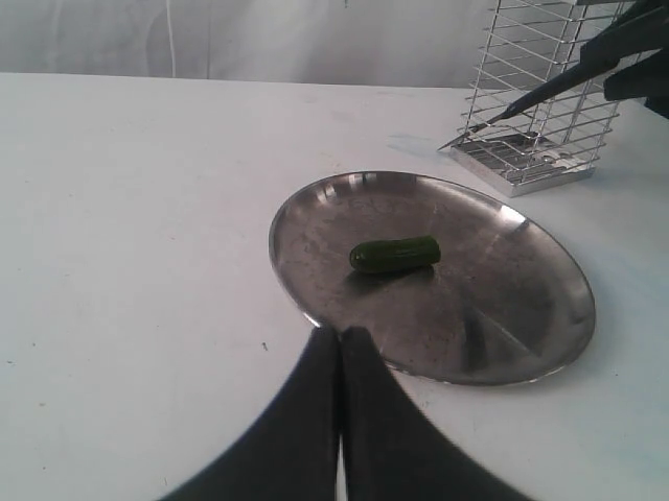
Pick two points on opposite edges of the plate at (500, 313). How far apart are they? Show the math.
Real size: about 25.3 cm
Edges: (273, 219), (590, 337)
Apparent size = sqrt((590 - 273)^2 + (337 - 219)^2) = 338 px
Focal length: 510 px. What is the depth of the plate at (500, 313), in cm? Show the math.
Distance = focal length * real size / apparent size = 510 * 25.3 / 338 = 38.2 cm
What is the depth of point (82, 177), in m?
0.455
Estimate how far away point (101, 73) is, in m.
0.730
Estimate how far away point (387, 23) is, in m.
0.787
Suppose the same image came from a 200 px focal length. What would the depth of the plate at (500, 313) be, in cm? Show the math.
Distance = focal length * real size / apparent size = 200 * 25.3 / 338 = 15.0 cm
